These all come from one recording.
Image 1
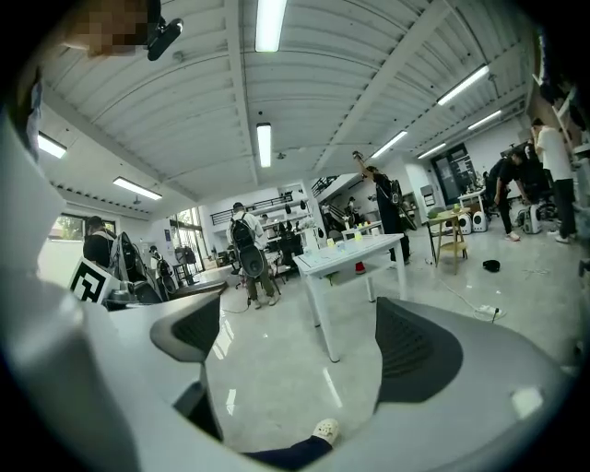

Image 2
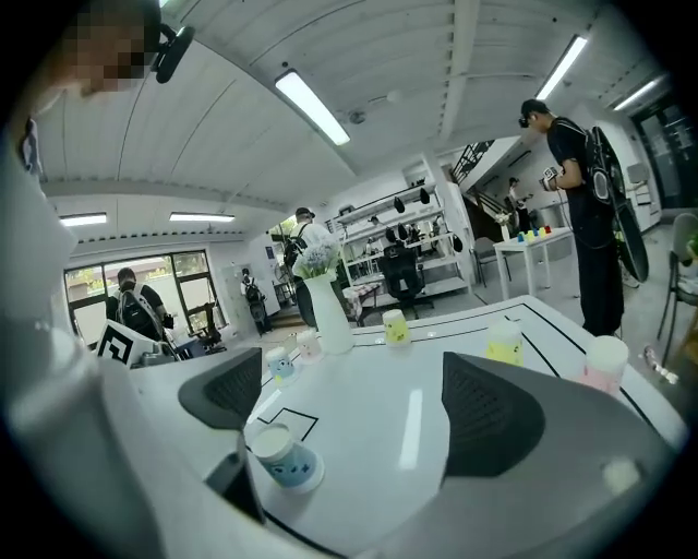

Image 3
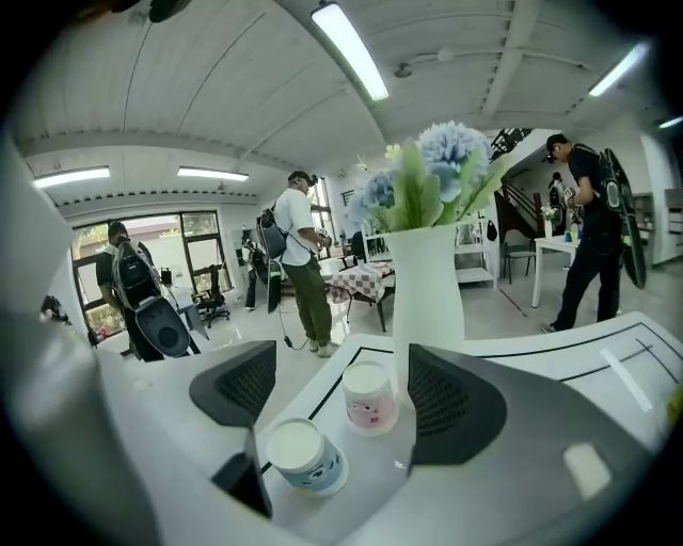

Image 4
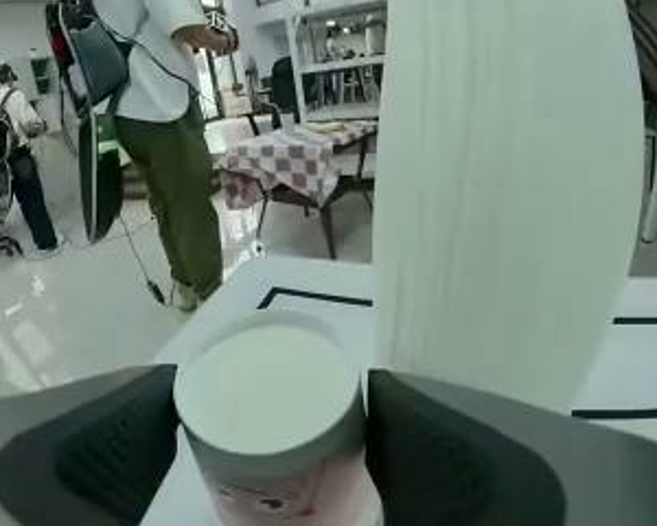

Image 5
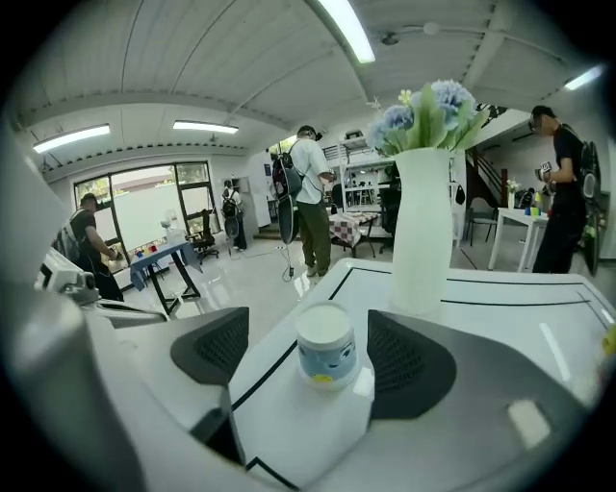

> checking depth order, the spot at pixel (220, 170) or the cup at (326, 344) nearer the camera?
cup at (326, 344)
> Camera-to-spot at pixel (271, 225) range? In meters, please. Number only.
4.8
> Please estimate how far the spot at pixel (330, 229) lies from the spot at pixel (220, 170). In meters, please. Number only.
4.0
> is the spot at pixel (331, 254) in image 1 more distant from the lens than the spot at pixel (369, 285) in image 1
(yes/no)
No
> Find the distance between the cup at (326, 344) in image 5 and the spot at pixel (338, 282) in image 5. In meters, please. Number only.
0.2
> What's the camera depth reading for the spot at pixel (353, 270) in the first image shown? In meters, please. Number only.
1.1
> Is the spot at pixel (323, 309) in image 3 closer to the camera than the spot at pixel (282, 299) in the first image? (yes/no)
Yes
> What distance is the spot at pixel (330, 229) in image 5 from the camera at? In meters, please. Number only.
1.7
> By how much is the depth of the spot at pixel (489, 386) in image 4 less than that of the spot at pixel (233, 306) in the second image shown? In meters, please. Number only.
3.4
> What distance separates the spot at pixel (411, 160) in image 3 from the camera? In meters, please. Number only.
0.1
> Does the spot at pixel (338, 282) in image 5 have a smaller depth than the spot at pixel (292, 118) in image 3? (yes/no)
Yes
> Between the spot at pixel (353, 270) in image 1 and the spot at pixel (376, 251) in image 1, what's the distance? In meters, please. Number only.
0.3
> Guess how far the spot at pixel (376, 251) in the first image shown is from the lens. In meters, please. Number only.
0.9
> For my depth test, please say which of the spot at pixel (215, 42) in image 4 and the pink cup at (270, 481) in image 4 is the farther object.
spot at pixel (215, 42) in image 4
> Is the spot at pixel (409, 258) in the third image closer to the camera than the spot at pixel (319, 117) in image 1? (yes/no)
Yes
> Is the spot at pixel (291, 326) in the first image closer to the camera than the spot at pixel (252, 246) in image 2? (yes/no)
Yes
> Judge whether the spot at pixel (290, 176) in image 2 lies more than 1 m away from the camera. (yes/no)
Yes
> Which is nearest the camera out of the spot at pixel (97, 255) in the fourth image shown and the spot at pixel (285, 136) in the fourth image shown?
spot at pixel (285, 136) in the fourth image shown
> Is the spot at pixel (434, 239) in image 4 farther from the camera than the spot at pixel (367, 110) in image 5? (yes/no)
No
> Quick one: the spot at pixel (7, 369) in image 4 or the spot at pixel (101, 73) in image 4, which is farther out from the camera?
spot at pixel (7, 369) in image 4
